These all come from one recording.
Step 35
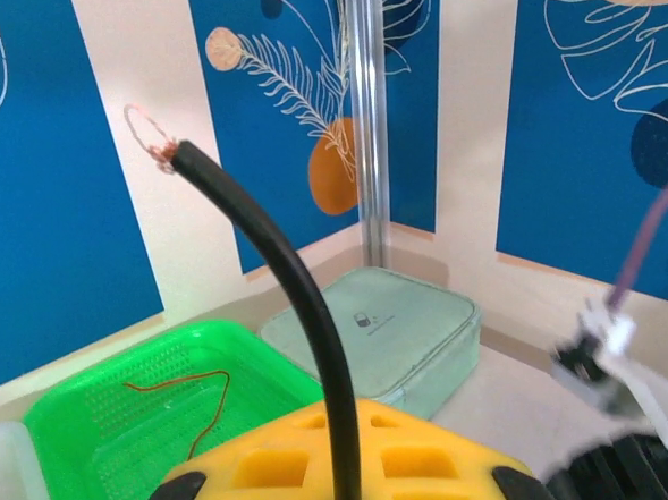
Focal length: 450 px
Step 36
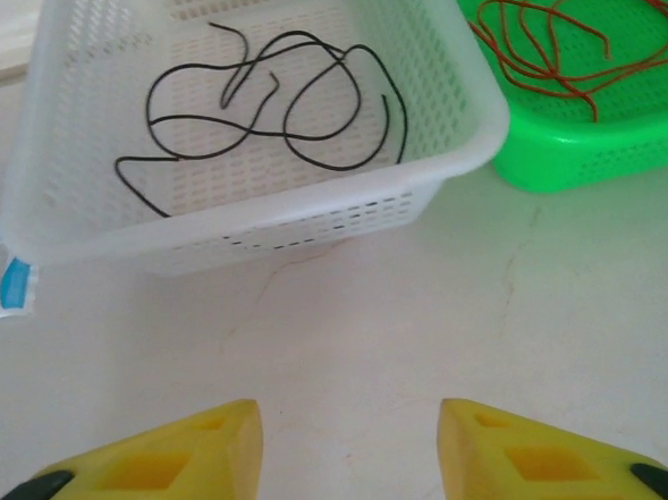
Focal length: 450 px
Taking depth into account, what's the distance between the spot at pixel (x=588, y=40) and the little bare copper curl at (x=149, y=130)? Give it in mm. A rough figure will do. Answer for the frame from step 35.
511
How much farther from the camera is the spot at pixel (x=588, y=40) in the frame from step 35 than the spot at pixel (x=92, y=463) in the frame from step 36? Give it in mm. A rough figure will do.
428
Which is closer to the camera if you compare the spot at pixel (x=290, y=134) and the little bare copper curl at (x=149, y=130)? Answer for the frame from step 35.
little bare copper curl at (x=149, y=130)
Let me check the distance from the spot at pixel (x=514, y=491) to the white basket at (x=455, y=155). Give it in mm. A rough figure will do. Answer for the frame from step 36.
174
